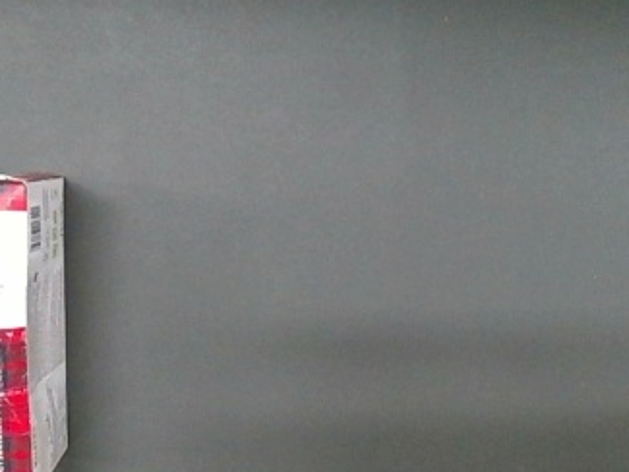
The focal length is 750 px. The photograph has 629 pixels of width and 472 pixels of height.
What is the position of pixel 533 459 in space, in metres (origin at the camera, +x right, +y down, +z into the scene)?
(0.166, 0.171, 0.574)

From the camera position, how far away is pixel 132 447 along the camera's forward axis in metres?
0.542

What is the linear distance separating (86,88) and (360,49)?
18.9 centimetres

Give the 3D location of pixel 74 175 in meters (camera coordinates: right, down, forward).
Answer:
(-0.168, -0.042, 0.519)

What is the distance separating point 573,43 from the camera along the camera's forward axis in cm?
54.6

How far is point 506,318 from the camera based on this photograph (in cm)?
56.1

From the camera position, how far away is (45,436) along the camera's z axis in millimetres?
472

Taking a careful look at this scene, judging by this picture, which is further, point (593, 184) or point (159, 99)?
point (593, 184)

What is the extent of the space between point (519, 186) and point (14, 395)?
370 millimetres

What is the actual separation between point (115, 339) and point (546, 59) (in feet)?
1.182

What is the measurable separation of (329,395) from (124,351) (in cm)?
15.5

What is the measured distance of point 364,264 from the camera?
546 millimetres

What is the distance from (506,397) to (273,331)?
18.1 cm

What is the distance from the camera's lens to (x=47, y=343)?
478mm

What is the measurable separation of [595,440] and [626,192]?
0.610 ft

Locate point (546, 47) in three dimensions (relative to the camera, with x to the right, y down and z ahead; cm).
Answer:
(15.6, -12.7, 54.5)

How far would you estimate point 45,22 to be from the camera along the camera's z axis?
1.665ft

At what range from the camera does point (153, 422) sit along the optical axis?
0.541 metres

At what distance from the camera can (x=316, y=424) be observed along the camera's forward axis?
0.554 meters
